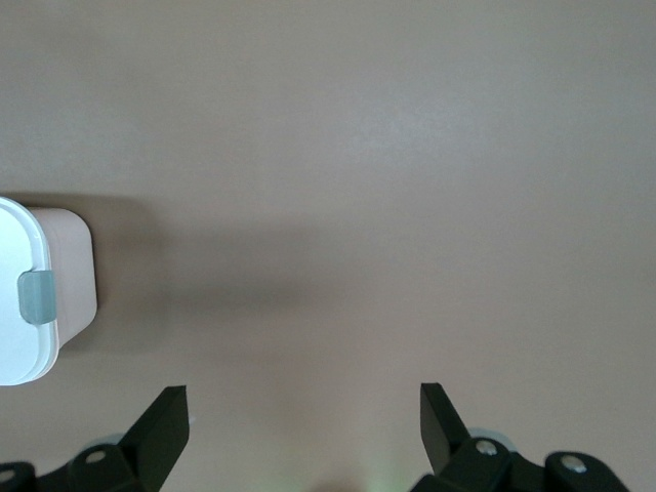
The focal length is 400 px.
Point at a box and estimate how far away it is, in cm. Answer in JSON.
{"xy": [32, 297], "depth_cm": 46.5}
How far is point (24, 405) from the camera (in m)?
0.670
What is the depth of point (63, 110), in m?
0.579
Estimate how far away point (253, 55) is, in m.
0.557
